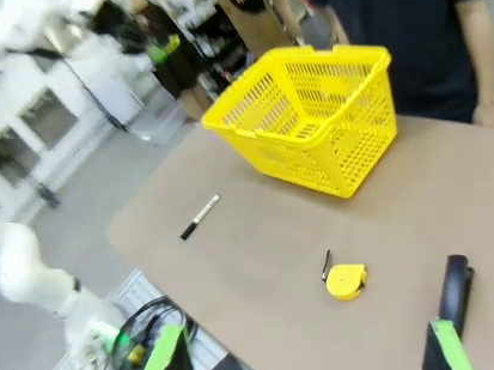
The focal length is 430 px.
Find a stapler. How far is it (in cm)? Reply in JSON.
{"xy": [456, 287], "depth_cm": 54.3}
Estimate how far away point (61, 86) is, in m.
4.07
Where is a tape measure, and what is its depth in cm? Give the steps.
Position in the image: (346, 280)
Opposite edges: (325, 282), (365, 282)
Span in pixels = 365 − 325 = 40 px
True span ≈ 6.3 cm
Depth = focal length × true span ÷ span in pixels = 430 × 6.3 ÷ 40 = 67.7 cm
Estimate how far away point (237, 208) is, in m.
0.96
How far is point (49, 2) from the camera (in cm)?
61.7
